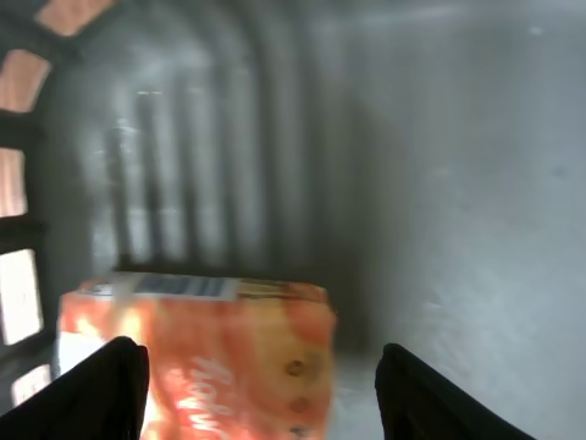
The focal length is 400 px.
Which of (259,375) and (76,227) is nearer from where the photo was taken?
(259,375)

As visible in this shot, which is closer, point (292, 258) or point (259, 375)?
point (259, 375)

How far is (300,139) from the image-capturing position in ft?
0.404

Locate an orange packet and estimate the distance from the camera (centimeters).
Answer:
(221,355), 10.0 centimeters

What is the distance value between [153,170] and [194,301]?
0.156ft

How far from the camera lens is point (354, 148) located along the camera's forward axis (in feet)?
0.403

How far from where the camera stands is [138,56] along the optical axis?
0.119 metres

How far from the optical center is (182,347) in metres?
0.101

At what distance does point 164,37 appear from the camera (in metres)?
0.118

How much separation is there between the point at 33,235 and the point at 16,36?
5.4cm

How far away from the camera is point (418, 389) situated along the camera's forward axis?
75 millimetres

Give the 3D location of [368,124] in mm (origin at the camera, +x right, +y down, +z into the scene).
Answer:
(22, -29, 122)

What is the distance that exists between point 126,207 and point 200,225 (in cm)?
2.6

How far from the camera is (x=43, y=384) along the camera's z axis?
11.1cm

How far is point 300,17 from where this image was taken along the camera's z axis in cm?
11.9

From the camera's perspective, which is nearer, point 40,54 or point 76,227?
point 40,54

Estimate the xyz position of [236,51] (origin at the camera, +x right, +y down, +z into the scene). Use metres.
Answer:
(-0.018, -0.052, 0.121)

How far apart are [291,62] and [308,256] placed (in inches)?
2.35
